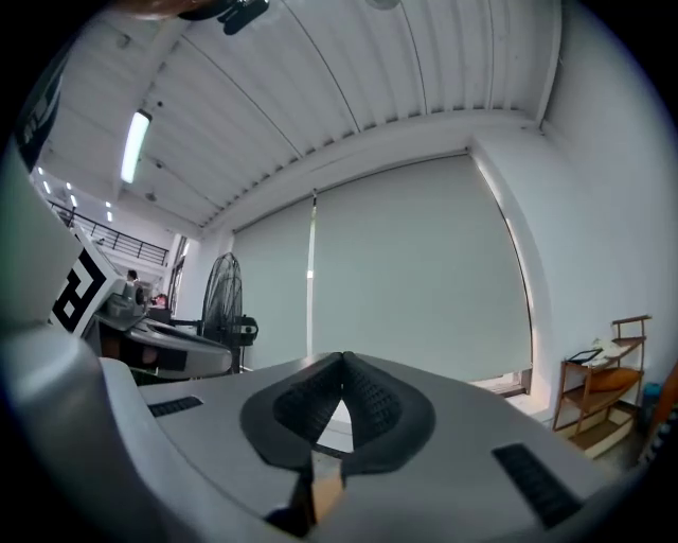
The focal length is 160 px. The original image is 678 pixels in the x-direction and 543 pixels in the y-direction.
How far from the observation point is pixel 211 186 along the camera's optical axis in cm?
200.0

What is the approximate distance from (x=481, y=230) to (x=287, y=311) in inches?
79.37

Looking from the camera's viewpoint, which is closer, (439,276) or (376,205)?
(439,276)

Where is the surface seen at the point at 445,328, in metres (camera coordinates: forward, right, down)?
(1.018, 0.774, 0.434)

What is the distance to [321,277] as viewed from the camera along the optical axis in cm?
158.2

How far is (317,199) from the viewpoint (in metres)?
1.931

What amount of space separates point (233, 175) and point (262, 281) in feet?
5.451

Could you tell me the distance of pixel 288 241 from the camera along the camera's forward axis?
1946 millimetres

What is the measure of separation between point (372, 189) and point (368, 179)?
171 mm

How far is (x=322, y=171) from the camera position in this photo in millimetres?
1761

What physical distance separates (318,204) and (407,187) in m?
1.053

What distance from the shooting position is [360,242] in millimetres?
1507

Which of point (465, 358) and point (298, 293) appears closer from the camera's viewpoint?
point (465, 358)

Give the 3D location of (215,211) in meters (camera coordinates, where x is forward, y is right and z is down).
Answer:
(2.579, -2.453, -1.136)

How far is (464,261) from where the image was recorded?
107.8 centimetres

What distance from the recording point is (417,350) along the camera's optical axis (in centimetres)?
105.4

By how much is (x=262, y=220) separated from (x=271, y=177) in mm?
689

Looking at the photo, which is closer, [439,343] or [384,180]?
[439,343]

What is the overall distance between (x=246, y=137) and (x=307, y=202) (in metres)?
1.141

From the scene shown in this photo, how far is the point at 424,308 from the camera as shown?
112.5cm

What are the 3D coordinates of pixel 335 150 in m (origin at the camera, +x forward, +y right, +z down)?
(1.599, -0.059, -1.377)
